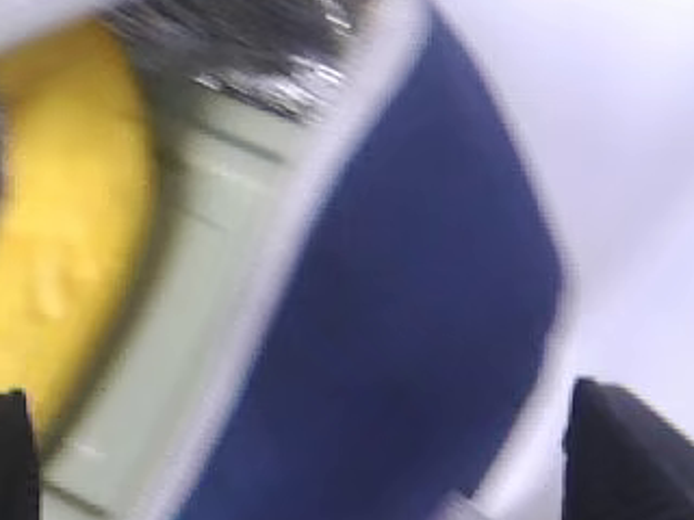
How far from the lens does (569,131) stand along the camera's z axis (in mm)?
358

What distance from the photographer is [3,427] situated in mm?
106

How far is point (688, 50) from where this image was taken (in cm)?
36.0

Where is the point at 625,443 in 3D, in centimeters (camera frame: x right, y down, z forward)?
(2.7, 1.8, 10.4)

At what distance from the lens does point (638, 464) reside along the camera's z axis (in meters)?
0.10

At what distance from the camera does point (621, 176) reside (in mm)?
353

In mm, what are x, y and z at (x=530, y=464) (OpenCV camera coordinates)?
(57, 64, 338)

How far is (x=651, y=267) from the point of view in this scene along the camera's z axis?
347mm

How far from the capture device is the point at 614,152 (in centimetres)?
35.5

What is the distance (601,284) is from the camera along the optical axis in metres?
0.35

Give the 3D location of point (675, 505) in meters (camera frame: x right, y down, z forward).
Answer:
(0.028, 0.021, 0.093)

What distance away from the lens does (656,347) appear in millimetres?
342
